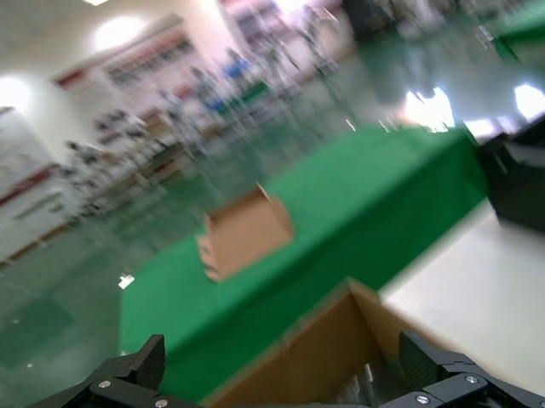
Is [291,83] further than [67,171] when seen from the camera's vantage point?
Yes

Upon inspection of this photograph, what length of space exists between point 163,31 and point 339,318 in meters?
7.614

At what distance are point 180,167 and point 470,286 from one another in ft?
22.367

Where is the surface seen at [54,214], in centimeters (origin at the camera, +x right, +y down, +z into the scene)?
(-444.1, 25.0, 679.9)

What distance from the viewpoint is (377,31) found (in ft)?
23.420

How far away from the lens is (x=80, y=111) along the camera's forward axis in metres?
6.623

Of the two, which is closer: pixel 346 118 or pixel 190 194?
pixel 346 118

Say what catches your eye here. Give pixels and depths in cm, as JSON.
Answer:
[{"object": "tan cardboard tray", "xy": [245, 232], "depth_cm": 109.0}]

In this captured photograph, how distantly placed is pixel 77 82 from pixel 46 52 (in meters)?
0.729

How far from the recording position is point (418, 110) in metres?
3.581

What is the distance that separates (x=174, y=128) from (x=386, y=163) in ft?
20.972

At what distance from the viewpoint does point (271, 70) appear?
7.216 metres

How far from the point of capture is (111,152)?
6.627 m

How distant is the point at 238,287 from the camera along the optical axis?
866 millimetres

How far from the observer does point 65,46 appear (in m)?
6.362

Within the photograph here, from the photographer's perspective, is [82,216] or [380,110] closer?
[380,110]

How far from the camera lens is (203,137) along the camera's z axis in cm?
693.5

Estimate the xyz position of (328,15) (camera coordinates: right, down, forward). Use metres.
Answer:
(1.293, -4.169, 7.386)
